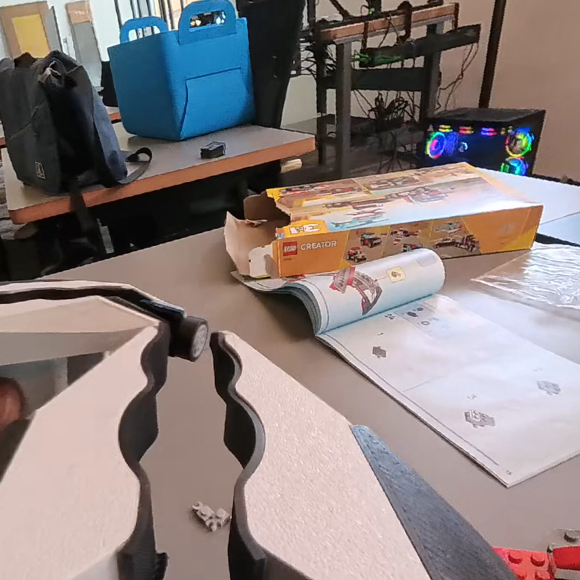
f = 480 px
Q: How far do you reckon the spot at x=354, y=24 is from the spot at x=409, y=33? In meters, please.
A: I get 0.32 m.
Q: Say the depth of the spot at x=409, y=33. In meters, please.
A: The spot at x=409, y=33 sits about 2.90 m away.
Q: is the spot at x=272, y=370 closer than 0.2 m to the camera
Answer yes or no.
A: Yes
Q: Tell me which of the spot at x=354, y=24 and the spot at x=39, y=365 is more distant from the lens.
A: The spot at x=354, y=24 is the more distant one.
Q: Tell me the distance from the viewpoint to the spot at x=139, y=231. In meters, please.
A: 1.22 m or so.
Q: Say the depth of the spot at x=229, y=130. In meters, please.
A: Roughly 1.55 m.
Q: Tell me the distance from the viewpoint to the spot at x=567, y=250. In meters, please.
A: Roughly 0.55 m.
